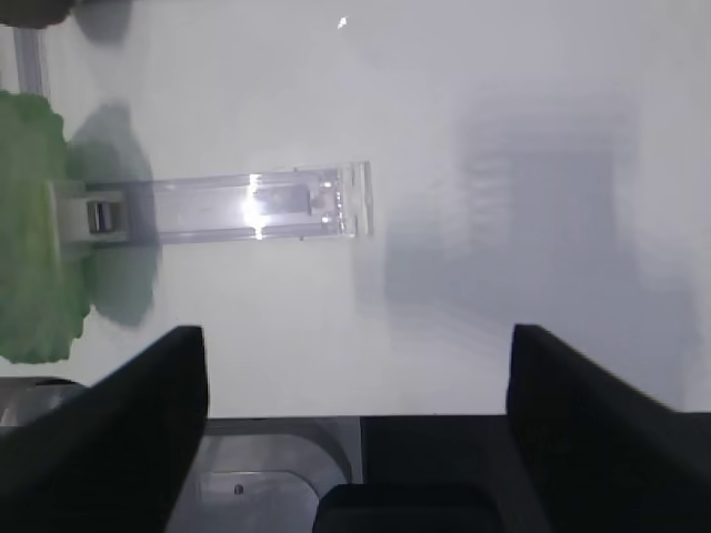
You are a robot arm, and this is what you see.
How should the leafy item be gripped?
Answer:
Gently, to avoid tearing it
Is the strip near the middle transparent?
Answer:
Yes, it's clear
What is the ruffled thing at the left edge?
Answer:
A green lettuce leaf
From the camera's point of view, which is nearer: the point at column 414, row 292 or the lettuce leaf at column 34, row 222? Answer in a sentence.
Answer:
The lettuce leaf at column 34, row 222 is nearer the lens.
Estimate depth: the point at column 641, row 381. (Unit: inches) Round it. Tell me briefly.
Answer:
Roughly 11 inches from the viewpoint.
Please report how much more distance separates the camera from the point at column 402, row 31 than from the point at column 82, row 431. (Unit: inches) Round it. Tell me briefly.
Answer:
Approximately 7 inches.
